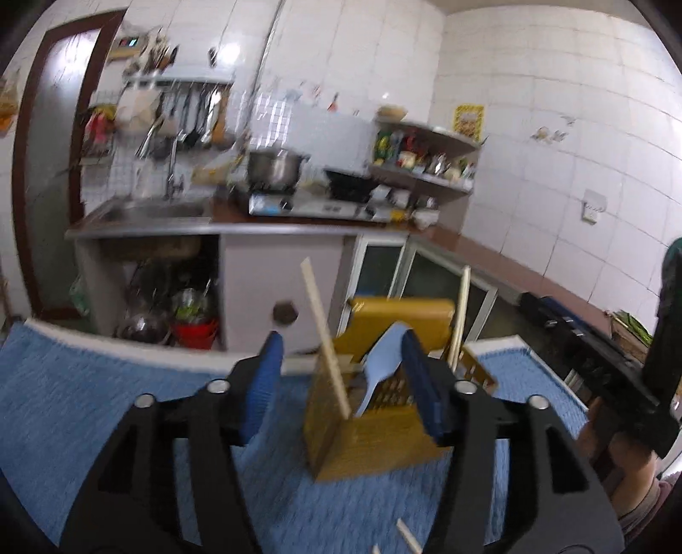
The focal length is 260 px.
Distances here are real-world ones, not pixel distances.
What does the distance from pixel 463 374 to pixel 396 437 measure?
0.321 feet

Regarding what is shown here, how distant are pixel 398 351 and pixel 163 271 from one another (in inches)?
49.26

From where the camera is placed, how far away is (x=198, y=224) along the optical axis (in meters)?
0.791

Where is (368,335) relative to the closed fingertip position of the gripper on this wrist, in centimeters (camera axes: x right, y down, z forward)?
(2.4, 1.7, 8.1)

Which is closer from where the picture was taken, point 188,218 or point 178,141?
point 188,218

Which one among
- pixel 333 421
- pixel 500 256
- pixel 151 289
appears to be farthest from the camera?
pixel 500 256

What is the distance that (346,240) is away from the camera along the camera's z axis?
1.203 metres

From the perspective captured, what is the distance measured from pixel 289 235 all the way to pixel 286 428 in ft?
2.820

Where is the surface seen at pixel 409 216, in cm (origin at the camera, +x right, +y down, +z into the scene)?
(44.5, -35.3, 162.8)

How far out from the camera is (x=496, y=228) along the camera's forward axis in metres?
1.428

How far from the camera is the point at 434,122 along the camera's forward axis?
1729 mm

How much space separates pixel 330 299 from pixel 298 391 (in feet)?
3.405

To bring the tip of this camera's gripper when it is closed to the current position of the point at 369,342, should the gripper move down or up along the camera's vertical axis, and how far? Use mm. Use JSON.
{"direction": "down", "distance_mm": 25}

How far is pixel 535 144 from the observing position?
3.648 ft

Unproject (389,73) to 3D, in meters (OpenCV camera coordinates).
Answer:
(0.346, -1.395, 1.441)

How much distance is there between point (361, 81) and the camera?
1386mm

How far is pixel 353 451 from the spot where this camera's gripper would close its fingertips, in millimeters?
107

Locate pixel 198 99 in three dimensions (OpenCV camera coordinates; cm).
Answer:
(-69.8, -84.8, 94.7)

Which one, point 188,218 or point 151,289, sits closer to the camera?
point 188,218

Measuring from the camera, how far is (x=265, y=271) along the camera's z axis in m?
1.053

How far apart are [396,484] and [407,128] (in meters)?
1.765

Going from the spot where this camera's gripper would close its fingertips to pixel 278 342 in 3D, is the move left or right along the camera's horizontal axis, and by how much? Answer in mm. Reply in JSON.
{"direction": "left", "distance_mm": 26}

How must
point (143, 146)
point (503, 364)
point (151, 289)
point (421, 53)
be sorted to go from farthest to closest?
point (421, 53) > point (151, 289) > point (143, 146) > point (503, 364)

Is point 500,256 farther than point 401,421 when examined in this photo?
Yes

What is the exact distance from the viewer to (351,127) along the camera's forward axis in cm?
151.1

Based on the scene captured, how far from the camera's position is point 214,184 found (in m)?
1.213

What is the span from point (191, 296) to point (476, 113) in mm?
2067
